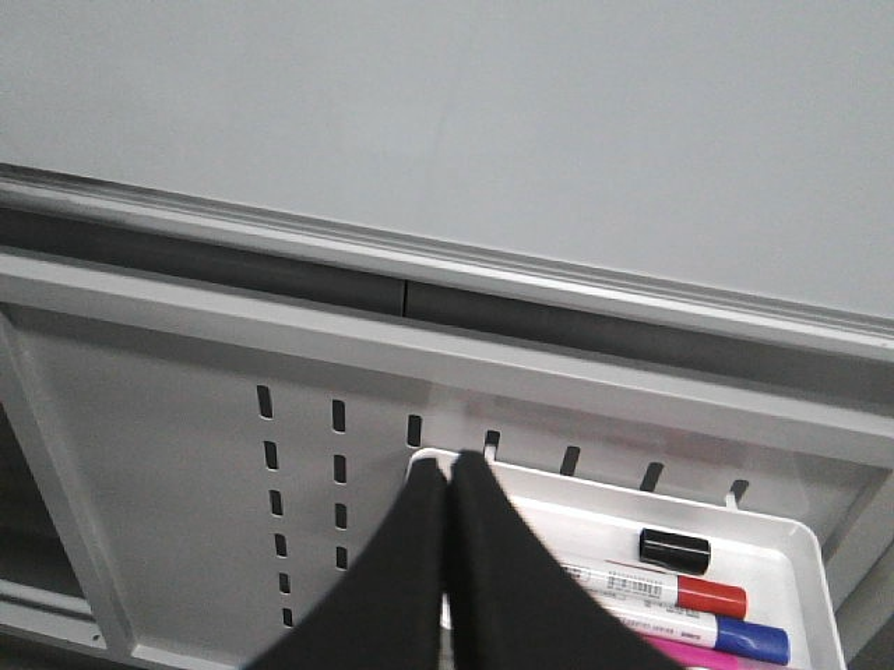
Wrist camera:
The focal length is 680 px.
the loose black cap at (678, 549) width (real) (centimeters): 1.7
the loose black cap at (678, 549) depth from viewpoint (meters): 0.336
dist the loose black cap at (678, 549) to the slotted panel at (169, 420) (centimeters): 27.6
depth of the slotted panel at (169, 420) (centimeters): 38.1
